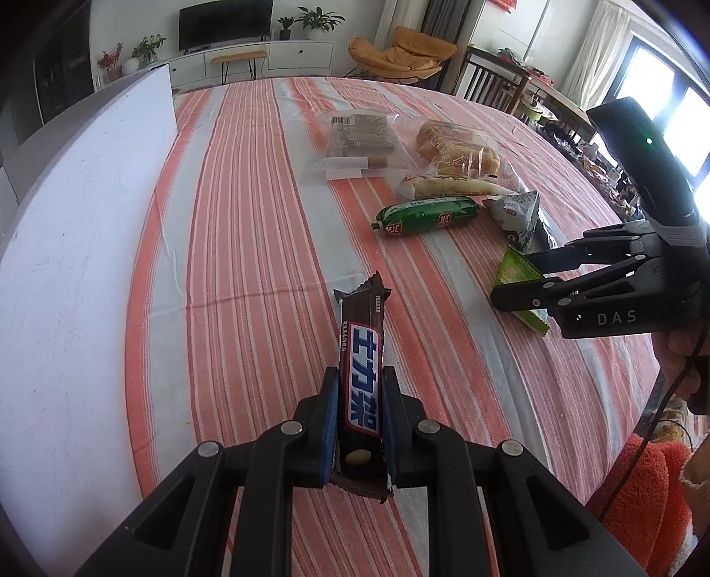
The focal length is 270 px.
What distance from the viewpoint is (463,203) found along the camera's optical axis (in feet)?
0.65

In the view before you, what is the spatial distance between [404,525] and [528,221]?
237 mm

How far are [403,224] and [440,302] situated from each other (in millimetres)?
57

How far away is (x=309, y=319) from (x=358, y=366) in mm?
48

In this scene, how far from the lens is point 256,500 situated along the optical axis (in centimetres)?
4.8

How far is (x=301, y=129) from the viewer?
25.7 cm

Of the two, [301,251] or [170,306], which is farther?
[301,251]

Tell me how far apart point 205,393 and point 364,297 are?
9.3 centimetres

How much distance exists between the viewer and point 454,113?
1.322 feet

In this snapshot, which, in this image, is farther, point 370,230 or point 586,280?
point 370,230

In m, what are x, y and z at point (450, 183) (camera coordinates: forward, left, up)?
(0.193, -0.073, 0.097)

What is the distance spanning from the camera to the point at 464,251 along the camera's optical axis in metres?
0.20

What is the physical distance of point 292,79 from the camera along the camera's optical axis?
0.38 metres

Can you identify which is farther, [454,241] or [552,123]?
[552,123]

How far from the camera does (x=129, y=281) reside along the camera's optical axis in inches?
5.24

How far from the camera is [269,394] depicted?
123mm

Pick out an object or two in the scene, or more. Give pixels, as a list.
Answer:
- green packet (517, 275)
- white board (67, 266)

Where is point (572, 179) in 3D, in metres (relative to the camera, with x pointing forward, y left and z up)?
(0.405, -0.459, 0.269)
